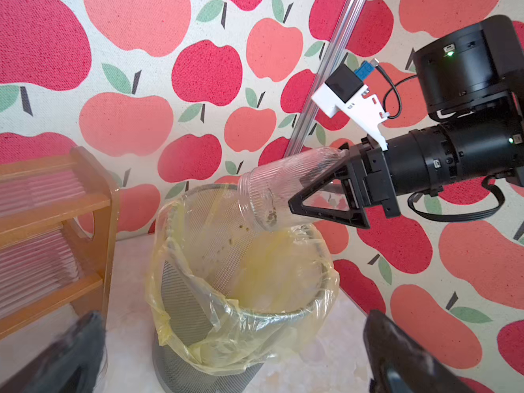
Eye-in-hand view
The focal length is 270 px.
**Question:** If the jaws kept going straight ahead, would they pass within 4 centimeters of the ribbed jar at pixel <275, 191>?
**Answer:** Nope.

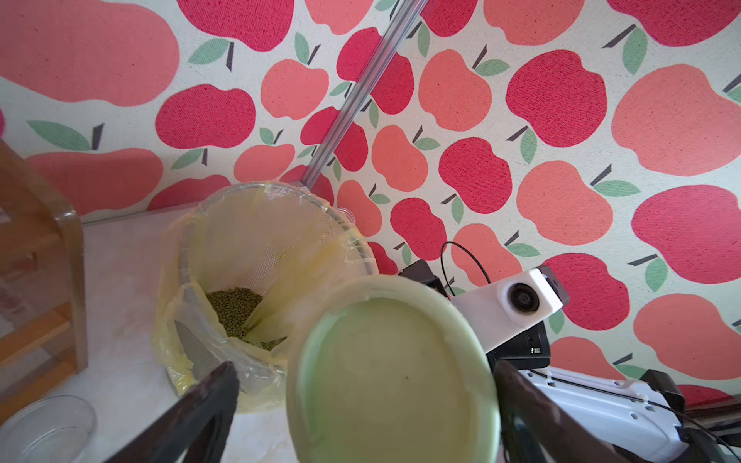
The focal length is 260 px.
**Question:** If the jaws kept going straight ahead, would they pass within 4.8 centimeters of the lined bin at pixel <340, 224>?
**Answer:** Nope.

